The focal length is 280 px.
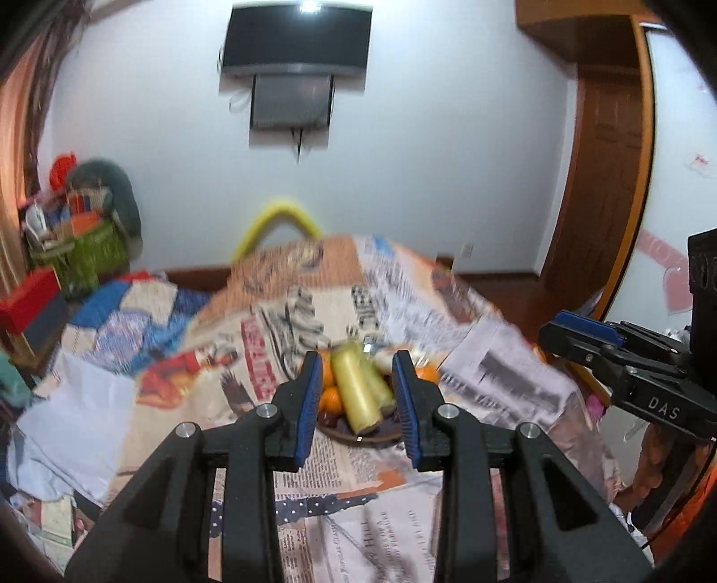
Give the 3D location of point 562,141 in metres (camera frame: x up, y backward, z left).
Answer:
(1.209, -1.547, -1.652)

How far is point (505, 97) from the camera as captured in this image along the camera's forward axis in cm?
131.4

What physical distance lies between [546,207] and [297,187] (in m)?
1.948

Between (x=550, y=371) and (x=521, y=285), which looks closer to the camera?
(x=550, y=371)

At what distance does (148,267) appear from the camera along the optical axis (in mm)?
1342

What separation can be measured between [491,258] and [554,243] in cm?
62.4

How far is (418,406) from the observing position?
0.081 m

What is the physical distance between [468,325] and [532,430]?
0.499m

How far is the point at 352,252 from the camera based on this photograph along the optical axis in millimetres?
718

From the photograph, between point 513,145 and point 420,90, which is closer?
point 420,90

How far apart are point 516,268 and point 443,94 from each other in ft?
5.024

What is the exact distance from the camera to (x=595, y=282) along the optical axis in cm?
146.3

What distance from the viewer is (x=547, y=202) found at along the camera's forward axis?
1.816 metres

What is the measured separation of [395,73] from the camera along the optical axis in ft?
3.787

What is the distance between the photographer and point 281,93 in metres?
1.043

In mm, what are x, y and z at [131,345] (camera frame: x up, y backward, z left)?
(-160, -578, 653)

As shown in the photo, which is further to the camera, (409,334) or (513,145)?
(513,145)
